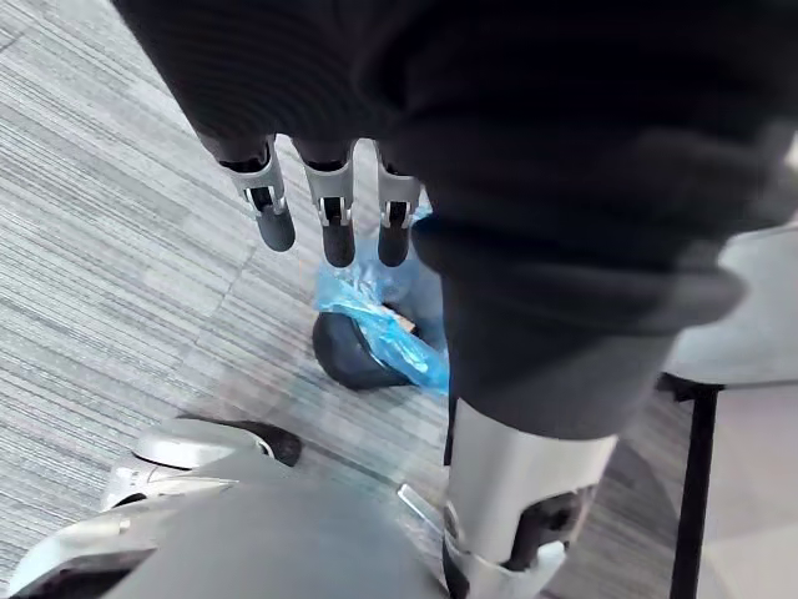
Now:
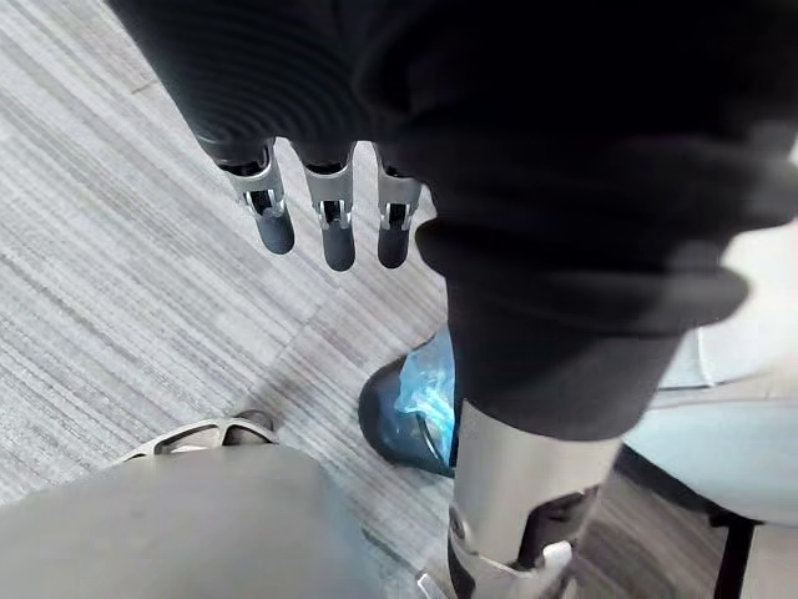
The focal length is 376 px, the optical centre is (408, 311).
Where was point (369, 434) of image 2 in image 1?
[327, 366]
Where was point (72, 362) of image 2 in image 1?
[3, 343]
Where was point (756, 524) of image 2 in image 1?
[718, 390]
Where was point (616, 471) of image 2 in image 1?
hidden
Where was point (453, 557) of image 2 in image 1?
on the gripper
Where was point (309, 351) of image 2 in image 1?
[252, 296]
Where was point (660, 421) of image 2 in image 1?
hidden
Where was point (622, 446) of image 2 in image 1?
hidden
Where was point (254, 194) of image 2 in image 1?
on the gripper
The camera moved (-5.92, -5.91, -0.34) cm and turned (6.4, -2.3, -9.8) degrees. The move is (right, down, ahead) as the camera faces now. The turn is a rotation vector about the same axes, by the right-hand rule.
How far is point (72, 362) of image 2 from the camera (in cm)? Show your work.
Same point in image 1: (3, 343)
Lens distortion: small
Without the rotation = (3, 343) rotated by (-6.4, 2.3, 9.8) degrees = (29, 317)
Parallax in y = 317 - 362 = -45 px
Pixels from centre = 317 - 311 = 6 px
Depth = (focal length * move down - pixels from centre * move ahead) / parallax = (376 * (-5.91) - 6 * (-0.34)) / (-45) = (-2222.16 - (-2.04)) / (-45) = -2220.12 / (-45) = 49.3 cm
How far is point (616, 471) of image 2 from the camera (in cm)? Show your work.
Same point in image 1: hidden, so can't triangulate
Estimated depth ~ 76.5 cm
